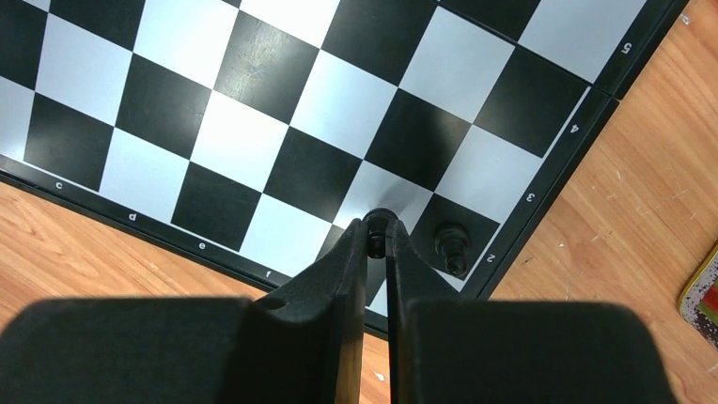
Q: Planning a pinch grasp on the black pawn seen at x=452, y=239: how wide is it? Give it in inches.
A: 0.5 in
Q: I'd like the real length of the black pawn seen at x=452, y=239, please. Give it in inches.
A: 0.8 in
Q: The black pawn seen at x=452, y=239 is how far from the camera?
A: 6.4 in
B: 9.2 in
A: A
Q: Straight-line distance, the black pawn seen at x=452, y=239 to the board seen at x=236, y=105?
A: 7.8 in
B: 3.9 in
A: B
